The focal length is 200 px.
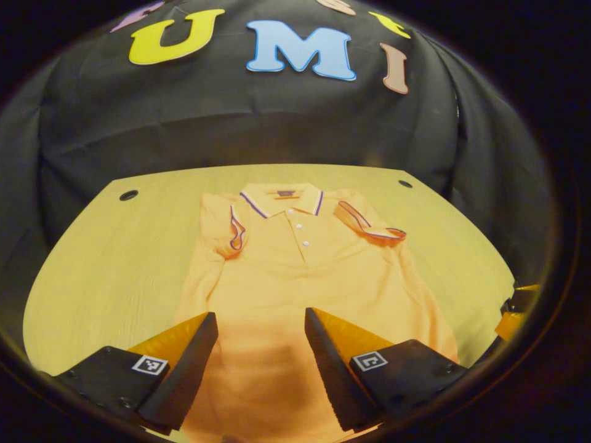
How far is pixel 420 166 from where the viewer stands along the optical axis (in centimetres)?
72.3

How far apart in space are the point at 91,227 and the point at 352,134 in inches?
32.23

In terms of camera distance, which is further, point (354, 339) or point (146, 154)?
point (146, 154)

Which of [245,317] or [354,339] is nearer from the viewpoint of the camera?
[354,339]

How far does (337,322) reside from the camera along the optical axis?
0.383 feet

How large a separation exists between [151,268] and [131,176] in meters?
0.53

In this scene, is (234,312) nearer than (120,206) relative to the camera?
Yes

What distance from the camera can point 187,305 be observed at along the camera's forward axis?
7.04 inches

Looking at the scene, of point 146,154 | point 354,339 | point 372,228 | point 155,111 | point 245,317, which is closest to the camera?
point 354,339

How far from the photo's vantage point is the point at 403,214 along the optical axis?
42.0 centimetres

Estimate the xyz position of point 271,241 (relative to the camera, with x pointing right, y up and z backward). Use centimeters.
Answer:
(-3.5, -3.4, -29.5)

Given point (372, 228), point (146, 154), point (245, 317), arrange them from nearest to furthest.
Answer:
point (245, 317) → point (372, 228) → point (146, 154)

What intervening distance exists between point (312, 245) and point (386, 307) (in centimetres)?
15.2

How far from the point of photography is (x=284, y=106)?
1.692ft

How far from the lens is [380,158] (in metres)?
0.69

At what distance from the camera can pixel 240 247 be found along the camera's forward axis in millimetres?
257

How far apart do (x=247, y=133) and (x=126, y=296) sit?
1.884ft

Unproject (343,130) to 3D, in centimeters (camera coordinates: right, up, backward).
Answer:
(17.8, 35.1, -60.2)

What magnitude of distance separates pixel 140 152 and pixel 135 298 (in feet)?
1.86

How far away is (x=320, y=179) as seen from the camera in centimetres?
51.1

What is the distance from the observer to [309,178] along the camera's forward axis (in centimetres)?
51.3

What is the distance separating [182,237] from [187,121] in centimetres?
44.9

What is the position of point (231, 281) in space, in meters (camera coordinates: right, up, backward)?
(-0.077, -0.085, -0.223)
